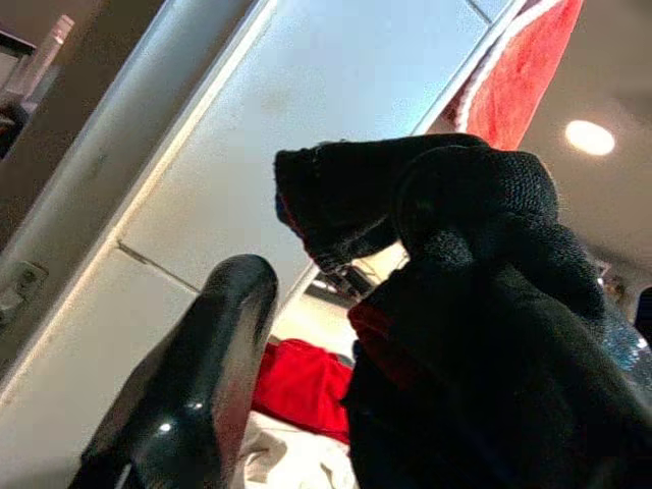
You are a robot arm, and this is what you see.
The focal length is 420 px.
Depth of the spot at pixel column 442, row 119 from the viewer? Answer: 14.4 inches
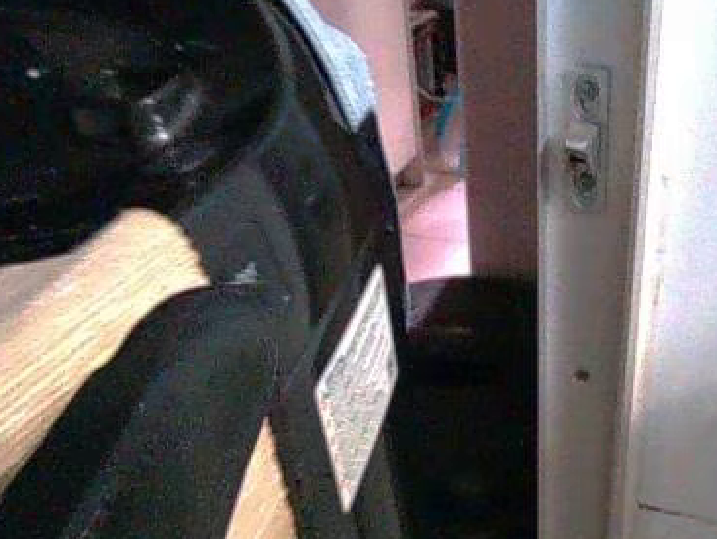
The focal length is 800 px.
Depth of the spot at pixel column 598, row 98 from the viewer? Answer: 11.9 inches
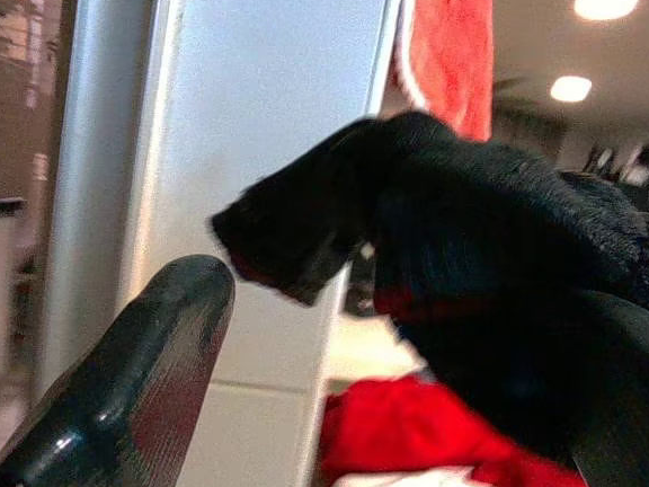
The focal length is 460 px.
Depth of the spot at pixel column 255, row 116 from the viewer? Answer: 12.2 inches
